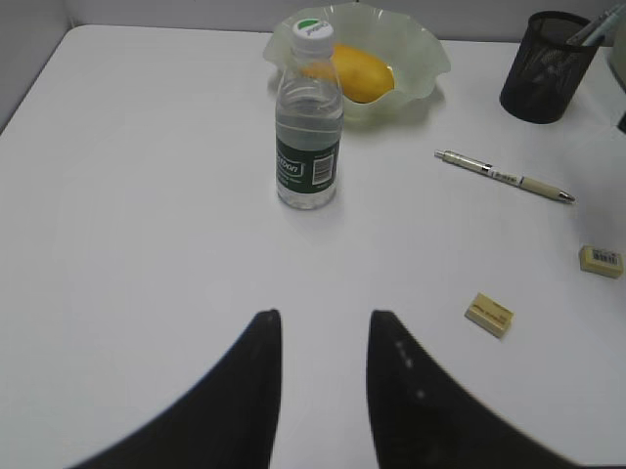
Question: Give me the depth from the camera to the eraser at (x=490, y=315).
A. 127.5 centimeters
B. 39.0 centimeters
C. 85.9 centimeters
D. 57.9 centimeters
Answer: B

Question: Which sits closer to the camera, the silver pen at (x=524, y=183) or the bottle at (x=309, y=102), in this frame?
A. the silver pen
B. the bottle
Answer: B

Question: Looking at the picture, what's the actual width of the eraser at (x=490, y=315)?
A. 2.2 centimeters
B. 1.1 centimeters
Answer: A

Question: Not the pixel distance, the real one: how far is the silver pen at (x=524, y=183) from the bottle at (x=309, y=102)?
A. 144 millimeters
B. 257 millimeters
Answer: B

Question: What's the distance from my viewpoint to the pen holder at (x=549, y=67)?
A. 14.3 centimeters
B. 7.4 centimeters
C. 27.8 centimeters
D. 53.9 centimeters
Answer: D

